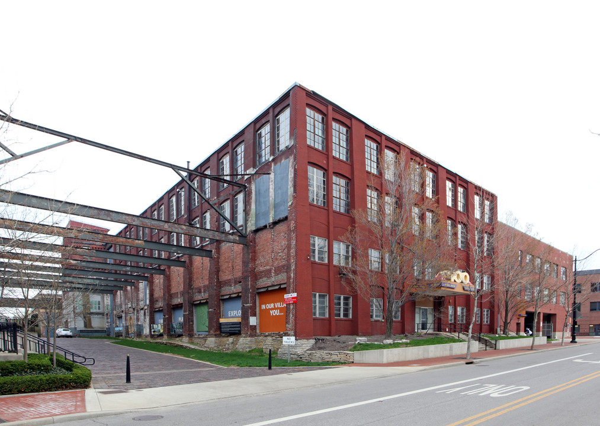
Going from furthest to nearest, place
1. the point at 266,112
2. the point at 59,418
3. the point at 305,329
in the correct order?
the point at 266,112
the point at 305,329
the point at 59,418

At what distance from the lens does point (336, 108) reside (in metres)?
30.8

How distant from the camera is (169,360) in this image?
26.6m

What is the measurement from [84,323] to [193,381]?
72.1 metres

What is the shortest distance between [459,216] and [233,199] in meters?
21.1

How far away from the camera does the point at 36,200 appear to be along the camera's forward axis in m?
21.0

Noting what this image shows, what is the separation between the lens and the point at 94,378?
17.3 m

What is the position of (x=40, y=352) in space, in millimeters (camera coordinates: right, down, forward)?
(-13676, 7353, 24266)

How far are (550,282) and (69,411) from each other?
57410mm

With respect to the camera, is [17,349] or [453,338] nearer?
[17,349]

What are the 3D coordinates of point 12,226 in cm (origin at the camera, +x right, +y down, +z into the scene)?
(-866, 42, 1384)

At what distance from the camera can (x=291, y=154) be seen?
92.5 feet

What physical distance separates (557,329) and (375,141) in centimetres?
4427

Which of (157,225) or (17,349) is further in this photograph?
(157,225)

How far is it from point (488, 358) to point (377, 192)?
38.3 feet

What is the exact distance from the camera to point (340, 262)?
96.4 feet

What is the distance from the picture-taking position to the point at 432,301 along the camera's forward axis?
3806 cm

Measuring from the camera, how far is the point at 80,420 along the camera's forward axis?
1024cm

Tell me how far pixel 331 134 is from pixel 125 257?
1978 centimetres

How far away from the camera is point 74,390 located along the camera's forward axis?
14.2 metres

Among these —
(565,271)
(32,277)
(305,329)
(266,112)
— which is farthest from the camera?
(565,271)

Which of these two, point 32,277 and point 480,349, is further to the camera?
point 480,349

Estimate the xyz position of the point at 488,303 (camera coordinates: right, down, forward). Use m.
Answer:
(18.55, 8.96, 45.34)
